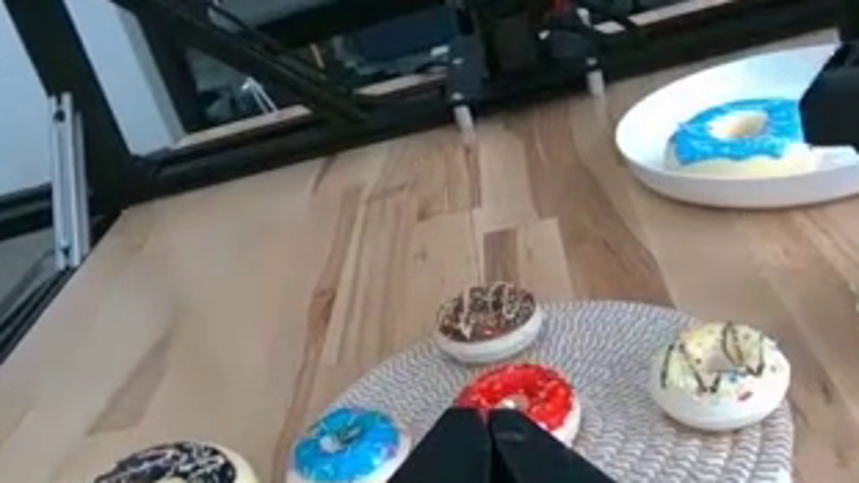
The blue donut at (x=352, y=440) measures 0.038 m across.
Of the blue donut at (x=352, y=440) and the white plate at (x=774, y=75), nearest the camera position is the blue donut.
